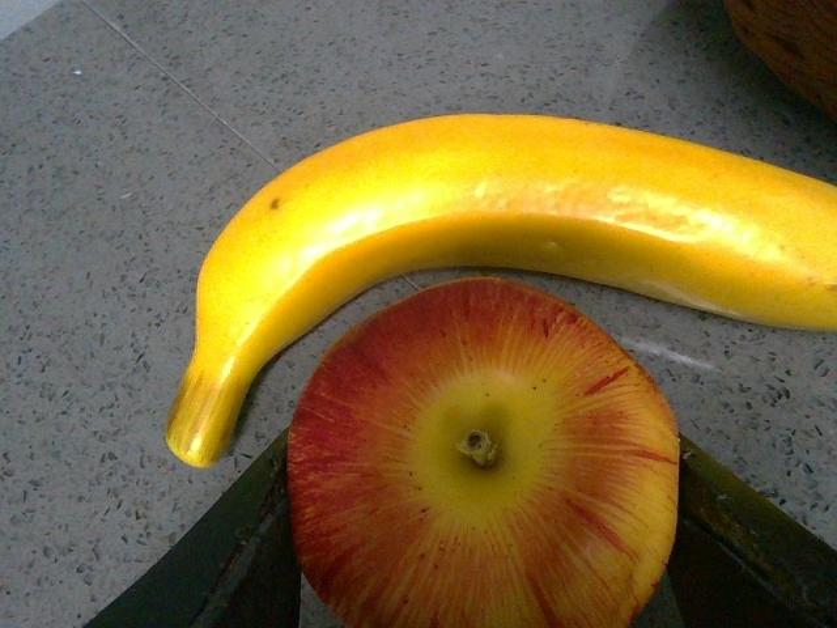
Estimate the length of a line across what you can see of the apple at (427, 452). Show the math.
Actual span ≈ 5.7 cm
Edges: (288, 452), (678, 452)
Span in the image = 678 − 288 = 390 px
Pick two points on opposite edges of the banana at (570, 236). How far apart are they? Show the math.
Actual span ≈ 16.1 cm
Edges: (196, 317), (823, 182)
Span in the image = √((823 − 196)² + (317 − 182)²) = 641 px
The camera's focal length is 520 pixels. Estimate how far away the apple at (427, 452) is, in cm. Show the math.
Distance from the camera = focal length × actual span ÷ span in the image = 520 × 5.7 ÷ 390 = 7.6 cm
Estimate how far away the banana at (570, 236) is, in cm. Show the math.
Distance from the camera = focal length × actual span ÷ span in the image = 520 × 16.1 ÷ 641 = 13.1 cm
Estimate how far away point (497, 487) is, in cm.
7.4
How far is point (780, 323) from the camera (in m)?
0.130
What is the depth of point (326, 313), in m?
0.150
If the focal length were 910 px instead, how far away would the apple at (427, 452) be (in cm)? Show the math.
Distance from the camera = focal length × actual span ÷ span in the image = 910 × 5.7 ÷ 390 = 13.3 cm
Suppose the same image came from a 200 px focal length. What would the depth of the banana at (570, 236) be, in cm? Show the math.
Distance from the camera = focal length × actual span ÷ span in the image = 200 × 16.1 ÷ 641 = 5.0 cm
